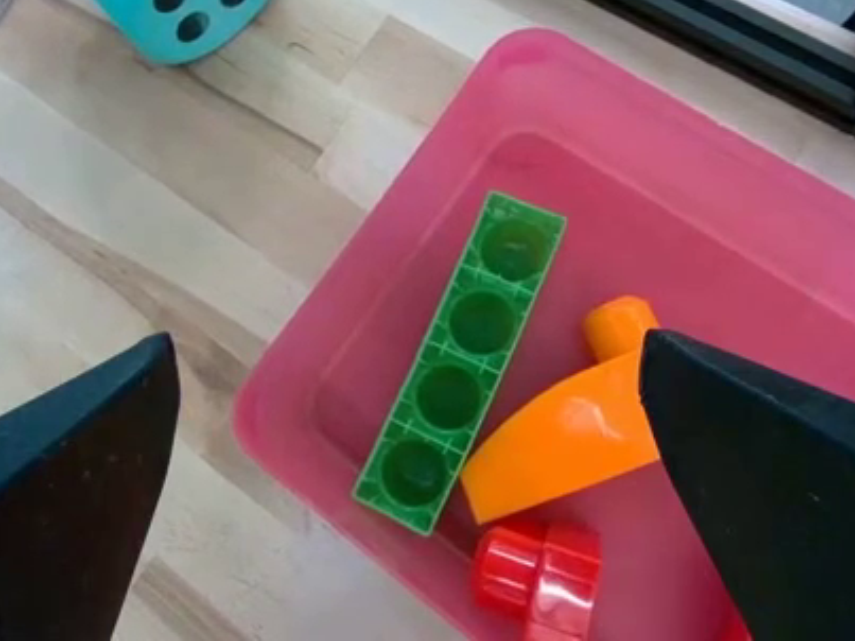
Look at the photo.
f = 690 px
1. Nudging the red block at pixel (537, 572) sideways with fingers on its right side in the camera's view: away from the gripper or toward the gripper?
toward the gripper
2. Scanning the photo from top to bottom, which of the red block at pixel (537, 572) or the long green block at pixel (459, 380) would you reach first?
the long green block
